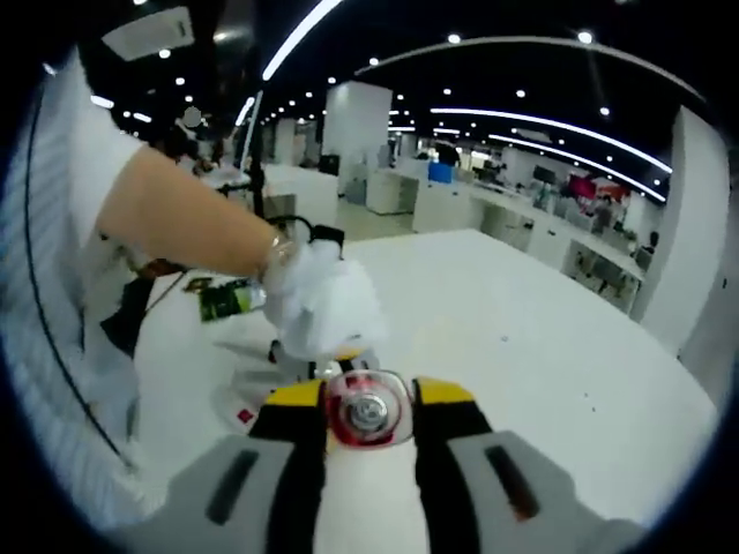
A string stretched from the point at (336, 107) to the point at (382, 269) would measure 445.0cm.
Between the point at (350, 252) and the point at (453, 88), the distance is 460.8cm.
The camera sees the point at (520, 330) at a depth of 40.1cm.
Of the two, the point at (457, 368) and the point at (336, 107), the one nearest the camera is the point at (457, 368).
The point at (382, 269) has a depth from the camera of 57.1cm.
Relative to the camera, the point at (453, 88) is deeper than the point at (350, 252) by 266.3cm.
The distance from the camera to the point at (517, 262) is 71.7cm.
